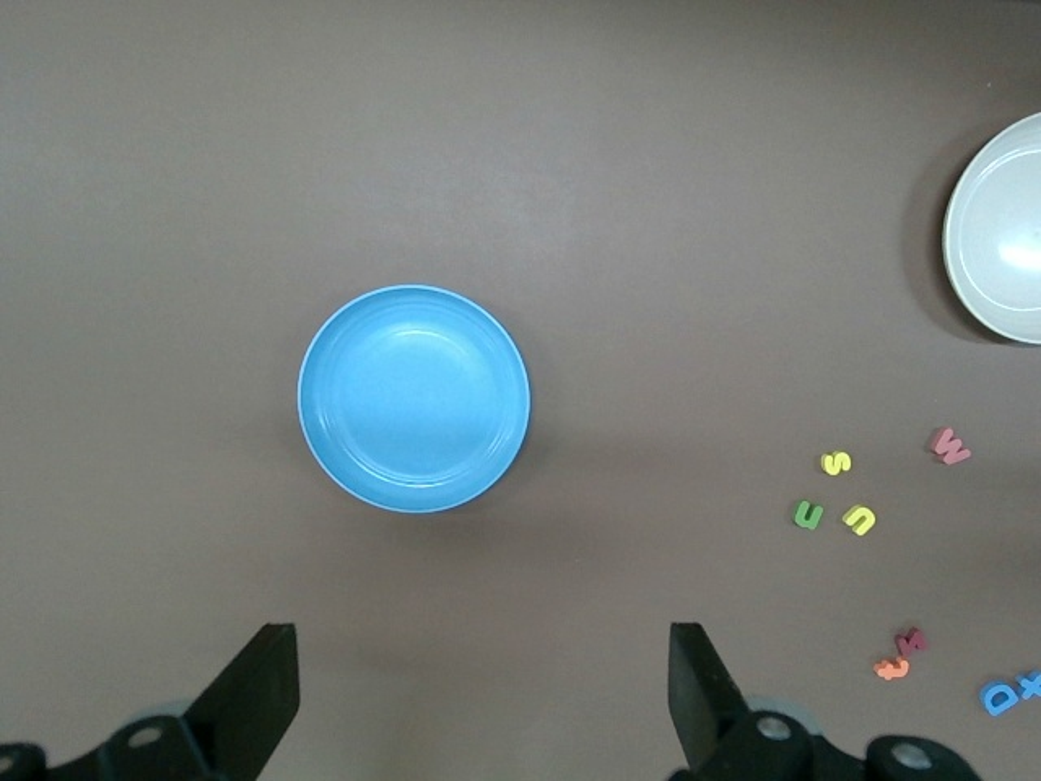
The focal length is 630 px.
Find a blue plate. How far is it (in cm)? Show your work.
Position in the image: (412, 399)
Endpoints: (298, 399), (529, 399)
Apparent size = 529 - 298 = 231 px
Real size ~ 19.8 cm
Distance from the camera = focal length * real size / apparent size = 630 * 19.8 / 231 = 54.0 cm
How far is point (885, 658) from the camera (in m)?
0.617
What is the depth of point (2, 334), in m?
0.543
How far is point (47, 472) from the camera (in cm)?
56.2
